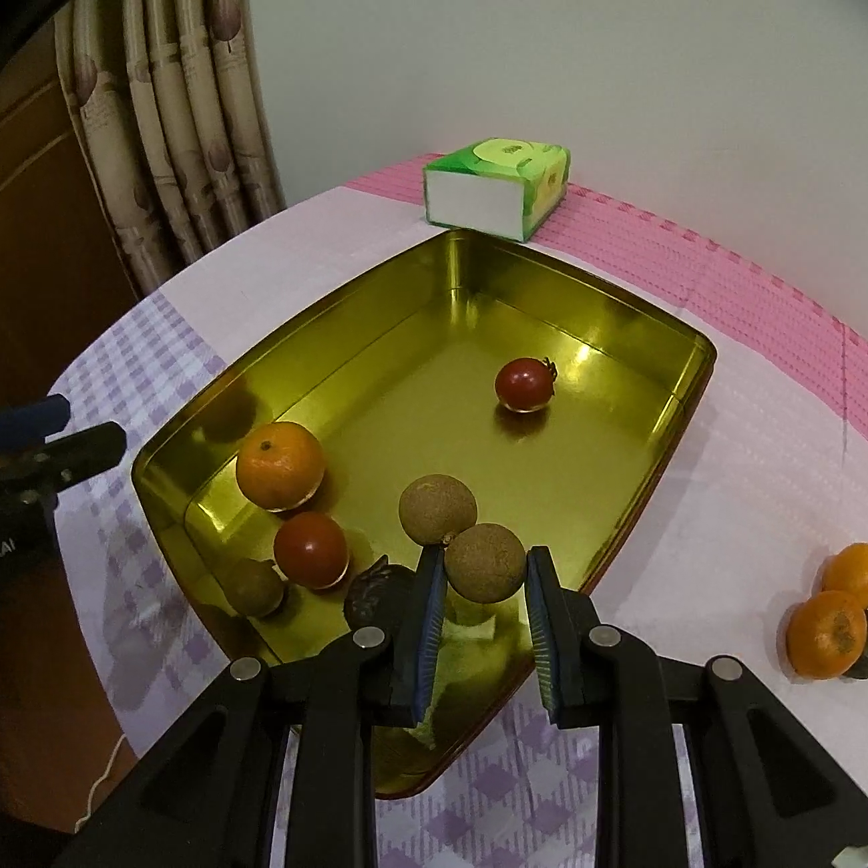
Put a dot at the midpoint of the red fruit at (521, 384) and the brown round fruit at (310, 547): is the red fruit at (521, 384) to the dot's right or left? Right.
If tape were laid horizontally from the left edge of the picture, which would it reach only using more tape, the brown round fruit at (310, 547) or the red fruit at (521, 384)? The red fruit.
